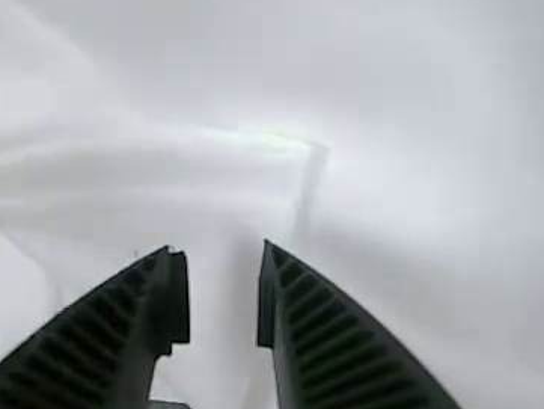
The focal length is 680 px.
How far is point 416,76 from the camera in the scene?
0.449 feet

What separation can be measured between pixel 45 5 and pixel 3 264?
65mm

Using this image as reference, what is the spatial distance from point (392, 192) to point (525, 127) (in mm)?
30

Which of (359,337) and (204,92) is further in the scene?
(204,92)

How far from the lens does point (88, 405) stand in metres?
0.09

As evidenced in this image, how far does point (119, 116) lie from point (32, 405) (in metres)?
0.07

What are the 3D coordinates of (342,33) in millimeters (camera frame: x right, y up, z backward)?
(14, 33, -132)

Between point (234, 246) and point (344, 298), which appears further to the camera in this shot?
point (234, 246)

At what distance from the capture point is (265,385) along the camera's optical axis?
0.18 metres

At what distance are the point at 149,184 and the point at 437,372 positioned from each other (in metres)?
0.09

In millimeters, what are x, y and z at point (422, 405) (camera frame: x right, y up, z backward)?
(20, -26, -93)

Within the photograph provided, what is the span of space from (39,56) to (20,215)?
0.126 ft

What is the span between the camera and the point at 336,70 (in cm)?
13.6

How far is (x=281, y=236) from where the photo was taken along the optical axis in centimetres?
15.6

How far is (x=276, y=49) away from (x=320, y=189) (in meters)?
0.03

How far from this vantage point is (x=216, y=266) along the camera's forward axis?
0.16 m

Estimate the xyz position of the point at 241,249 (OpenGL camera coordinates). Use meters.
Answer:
(-0.007, -0.010, -0.157)

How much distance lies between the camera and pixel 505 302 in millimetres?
166

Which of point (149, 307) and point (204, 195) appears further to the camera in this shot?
point (204, 195)

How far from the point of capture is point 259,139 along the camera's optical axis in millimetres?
144

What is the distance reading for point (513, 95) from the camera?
13.9cm
